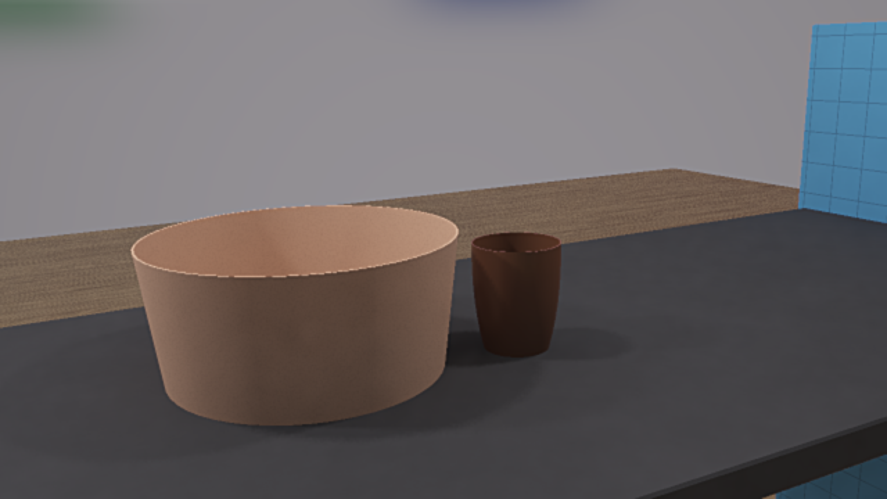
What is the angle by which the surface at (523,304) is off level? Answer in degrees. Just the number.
85
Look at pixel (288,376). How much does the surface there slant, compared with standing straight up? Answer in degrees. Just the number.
7
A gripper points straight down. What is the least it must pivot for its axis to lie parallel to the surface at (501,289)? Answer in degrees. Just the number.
3
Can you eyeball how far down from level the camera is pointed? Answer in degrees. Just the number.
14
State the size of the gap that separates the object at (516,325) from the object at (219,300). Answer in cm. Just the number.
1.7
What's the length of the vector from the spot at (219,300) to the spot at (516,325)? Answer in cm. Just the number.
25.0
